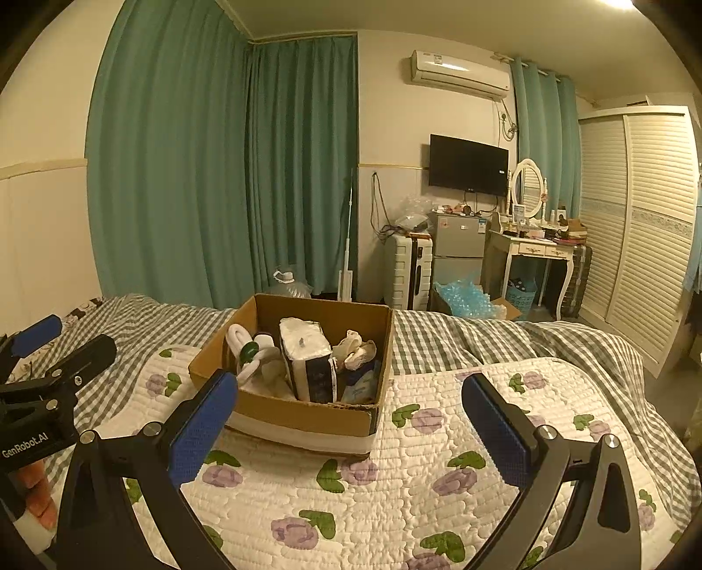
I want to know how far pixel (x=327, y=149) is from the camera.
About 1975 millimetres.
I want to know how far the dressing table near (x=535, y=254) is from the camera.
About 1743 millimetres.
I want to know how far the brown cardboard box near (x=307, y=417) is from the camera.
About 244 millimetres.
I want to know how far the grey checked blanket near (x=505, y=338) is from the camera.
About 506 millimetres.
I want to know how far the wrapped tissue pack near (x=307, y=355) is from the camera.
About 281 millimetres.
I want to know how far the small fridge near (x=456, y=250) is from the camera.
About 1794 millimetres.
